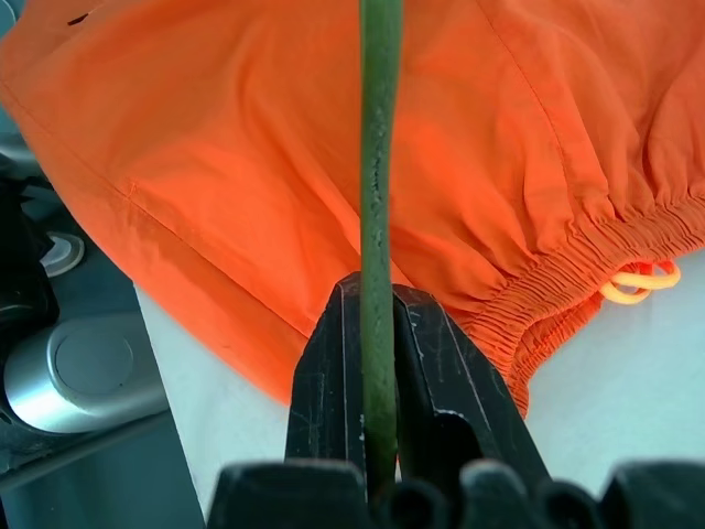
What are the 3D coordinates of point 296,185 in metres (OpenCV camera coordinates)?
(-0.024, -0.037, 0.207)

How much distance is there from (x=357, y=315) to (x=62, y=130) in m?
0.222

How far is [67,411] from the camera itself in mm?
303

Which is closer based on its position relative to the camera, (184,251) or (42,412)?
(184,251)

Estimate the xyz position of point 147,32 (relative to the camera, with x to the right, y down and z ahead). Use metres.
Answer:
(-0.107, -0.122, 0.229)

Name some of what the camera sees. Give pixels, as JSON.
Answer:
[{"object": "waistband", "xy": [573, 277]}]

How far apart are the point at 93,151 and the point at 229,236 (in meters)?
0.085

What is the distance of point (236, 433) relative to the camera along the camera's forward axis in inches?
8.27

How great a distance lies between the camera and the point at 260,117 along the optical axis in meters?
0.214

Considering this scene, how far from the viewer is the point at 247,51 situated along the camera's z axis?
223 millimetres

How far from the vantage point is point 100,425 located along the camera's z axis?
0.323 metres

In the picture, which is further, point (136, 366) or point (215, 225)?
point (136, 366)

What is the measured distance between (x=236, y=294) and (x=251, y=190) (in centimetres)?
5.0

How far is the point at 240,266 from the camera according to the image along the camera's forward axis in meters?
0.203

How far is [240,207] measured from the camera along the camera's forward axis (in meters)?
0.205

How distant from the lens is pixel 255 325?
0.651ft

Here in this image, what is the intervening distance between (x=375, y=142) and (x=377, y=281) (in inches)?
0.90

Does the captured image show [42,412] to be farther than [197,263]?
Yes
